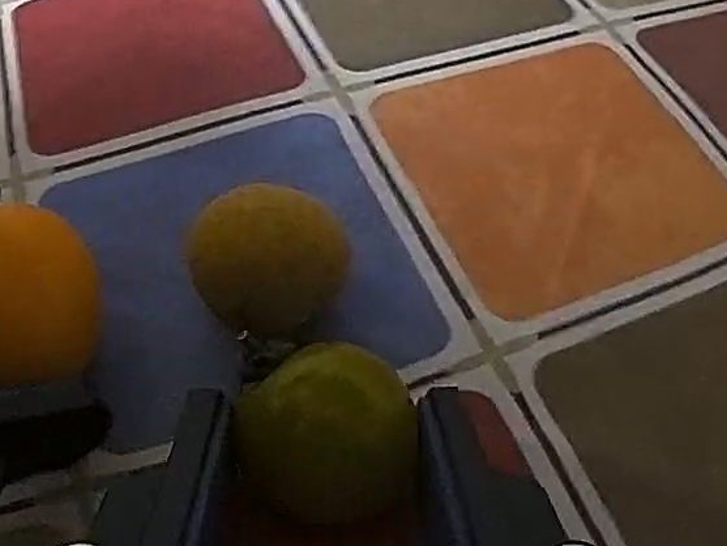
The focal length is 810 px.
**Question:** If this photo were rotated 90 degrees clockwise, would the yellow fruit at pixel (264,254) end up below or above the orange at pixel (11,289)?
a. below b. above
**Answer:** a

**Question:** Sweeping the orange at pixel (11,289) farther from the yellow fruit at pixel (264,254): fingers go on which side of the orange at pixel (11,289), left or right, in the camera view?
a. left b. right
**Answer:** b

